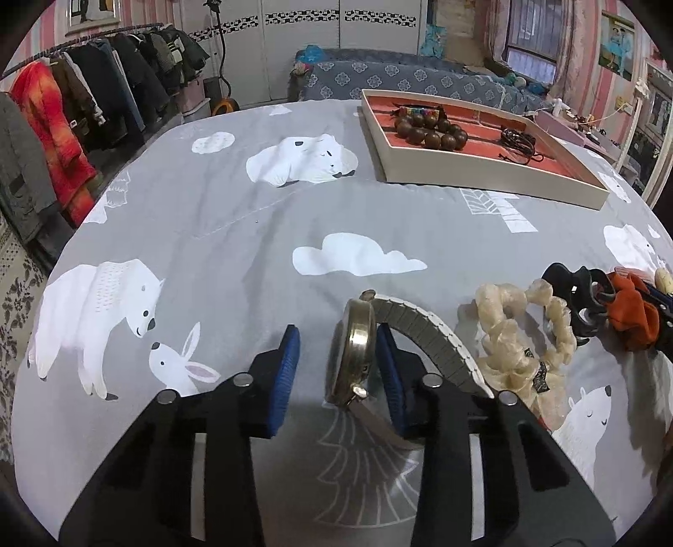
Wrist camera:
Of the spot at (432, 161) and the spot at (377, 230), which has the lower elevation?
the spot at (377, 230)
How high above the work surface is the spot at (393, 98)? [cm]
1.8 centimeters
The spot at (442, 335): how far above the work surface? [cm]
1.9 centimeters
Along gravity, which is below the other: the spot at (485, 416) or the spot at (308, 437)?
the spot at (308, 437)
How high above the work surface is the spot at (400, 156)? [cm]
2.6 centimeters
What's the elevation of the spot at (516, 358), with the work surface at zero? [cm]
3.0 centimeters
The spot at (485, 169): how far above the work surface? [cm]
2.4 centimeters
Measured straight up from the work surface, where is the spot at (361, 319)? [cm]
3.6 centimeters
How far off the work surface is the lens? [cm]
12.3 centimeters
